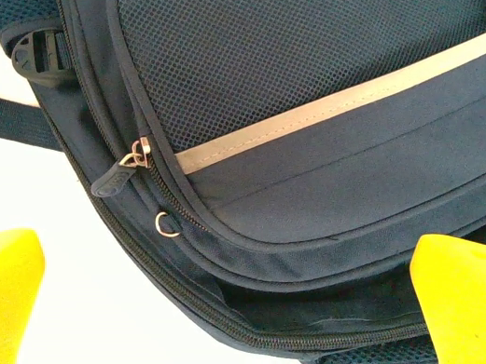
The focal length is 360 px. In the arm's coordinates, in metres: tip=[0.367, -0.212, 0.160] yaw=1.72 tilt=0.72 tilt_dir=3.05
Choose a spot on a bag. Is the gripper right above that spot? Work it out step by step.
Bag: at (280, 99)
Spot straight below the gripper: (197, 234)
Error right in the picture: about 0.032 m
Error up in the picture: about 0.057 m
Picture right, in the arm's axes = (cos(yaw), sin(yaw)) = (cos(1.72), sin(1.72)) = (-0.149, 0.989)
Picture up, in the arm's axes = (-sin(yaw), cos(yaw)) = (-0.989, -0.149)
Move = error right * picture right + error up * picture up = 0.032 * (-0.149, 0.989) + 0.057 * (-0.989, -0.149) = (-0.061, 0.023) m
New position = tip + move = (0.367, -0.212) + (-0.061, 0.023) = (0.306, -0.189) m
Length of the move = sqrt((-0.061)^2 + 0.023^2) = 0.065 m
Lined up (within 0.02 m)? 0.065 >= 0.02, so no
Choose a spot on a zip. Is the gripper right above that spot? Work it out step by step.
Zip: at (257, 340)
Spot straight below the gripper: (197, 234)
Error right in the picture: about 0.030 m
Error up in the picture: about -0.048 m
Picture right, in the arm's axes = (cos(yaw), sin(yaw)) = (cos(1.72), sin(1.72)) = (-0.149, 0.989)
Picture up, in the arm's axes = (-sin(yaw), cos(yaw)) = (-0.989, -0.149)
Move = error right * picture right + error up * picture up = 0.030 * (-0.149, 0.989) + (-0.048) * (-0.989, -0.149) = (0.043, 0.037) m
New position = tip + move = (0.367, -0.212) + (0.043, 0.037) = (0.410, -0.175) m
Length of the move = sqrt(0.043^2 + 0.037^2) = 0.057 m
Lined up (within 0.02 m)? 0.057 >= 0.02, so no
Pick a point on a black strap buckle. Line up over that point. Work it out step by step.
Black strap buckle: at (40, 57)
Spot straight below the gripper: (197, 234)
Error right in the picture: about -0.078 m
Error up in the picture: about 0.084 m
Picture right, in the arm's axes = (cos(yaw), sin(yaw)) = (cos(1.72), sin(1.72)) = (-0.149, 0.989)
Picture up, in the arm's axes = (-sin(yaw), cos(yaw)) = (-0.989, -0.149)
Move = error right * picture right + error up * picture up = -0.078 * (-0.149, 0.989) + 0.084 * (-0.989, -0.149) = (-0.071, -0.090) m
New position = tip + move = (0.367, -0.212) + (-0.071, -0.090) = (0.296, -0.302) m
Length of the move = sqrt((-0.071)^2 + (-0.090)^2) = 0.115 m
Lined up already (within 0.02 m)? 0.115 >= 0.02, so no
